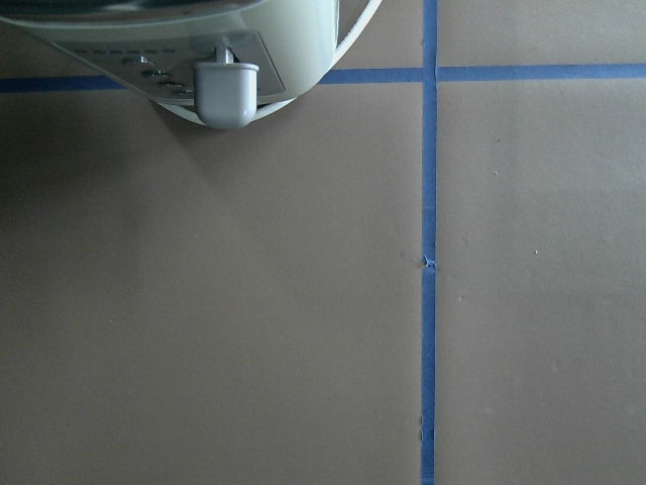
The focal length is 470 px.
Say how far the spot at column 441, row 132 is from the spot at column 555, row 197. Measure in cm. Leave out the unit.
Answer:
9.4
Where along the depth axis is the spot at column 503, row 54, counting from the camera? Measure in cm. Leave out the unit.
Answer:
32.9
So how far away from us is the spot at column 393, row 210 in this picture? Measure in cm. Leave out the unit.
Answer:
34.0
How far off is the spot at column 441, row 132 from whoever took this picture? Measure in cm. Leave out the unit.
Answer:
33.4
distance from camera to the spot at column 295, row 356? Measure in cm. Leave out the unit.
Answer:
35.1
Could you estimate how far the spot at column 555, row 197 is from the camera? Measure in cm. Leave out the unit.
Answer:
33.6
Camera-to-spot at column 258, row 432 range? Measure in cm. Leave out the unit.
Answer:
35.6
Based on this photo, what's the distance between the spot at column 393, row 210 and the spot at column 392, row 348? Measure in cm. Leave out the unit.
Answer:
10.2
